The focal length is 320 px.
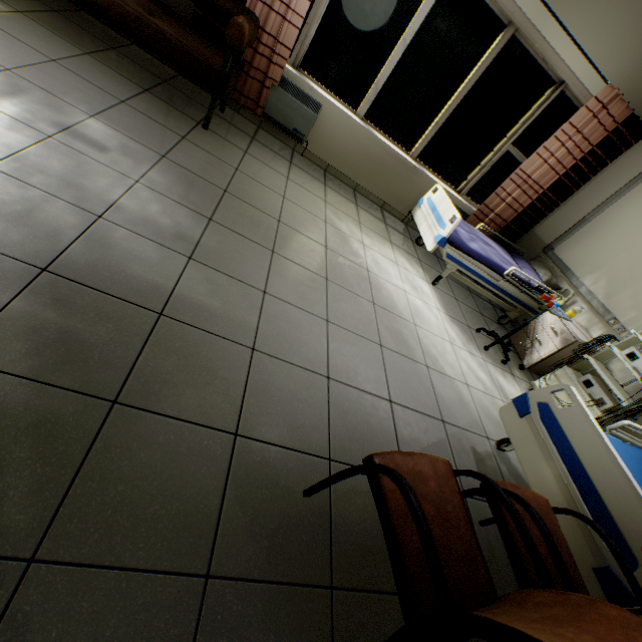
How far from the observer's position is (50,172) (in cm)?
179

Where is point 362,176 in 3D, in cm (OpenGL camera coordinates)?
(59, 205, -453)

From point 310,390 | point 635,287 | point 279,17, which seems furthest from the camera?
point 635,287

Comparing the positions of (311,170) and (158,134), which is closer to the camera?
(158,134)

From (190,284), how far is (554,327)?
386cm

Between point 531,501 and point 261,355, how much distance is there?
1533 millimetres

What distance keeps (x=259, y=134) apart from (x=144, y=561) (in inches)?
166

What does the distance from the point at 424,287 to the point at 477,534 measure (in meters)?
2.56

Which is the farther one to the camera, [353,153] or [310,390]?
[353,153]

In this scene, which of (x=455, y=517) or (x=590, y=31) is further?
(x=590, y=31)

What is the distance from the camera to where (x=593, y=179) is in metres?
4.55

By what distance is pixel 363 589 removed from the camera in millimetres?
1325

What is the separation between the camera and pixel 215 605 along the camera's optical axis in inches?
41.1

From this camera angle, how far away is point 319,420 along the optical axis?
1.74 metres

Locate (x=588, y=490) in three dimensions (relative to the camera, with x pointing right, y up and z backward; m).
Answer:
(1.36, -0.86, -1.64)

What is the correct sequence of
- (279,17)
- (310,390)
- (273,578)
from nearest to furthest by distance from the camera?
(273,578) → (310,390) → (279,17)

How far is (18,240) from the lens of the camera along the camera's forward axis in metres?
1.44

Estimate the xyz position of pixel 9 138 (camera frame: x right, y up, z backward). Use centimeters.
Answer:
(-172, 100, -177)

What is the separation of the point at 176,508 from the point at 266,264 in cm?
163

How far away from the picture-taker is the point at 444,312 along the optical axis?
12.0 feet

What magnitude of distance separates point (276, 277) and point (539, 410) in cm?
192

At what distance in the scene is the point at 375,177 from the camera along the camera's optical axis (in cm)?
454

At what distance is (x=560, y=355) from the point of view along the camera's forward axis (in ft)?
11.8
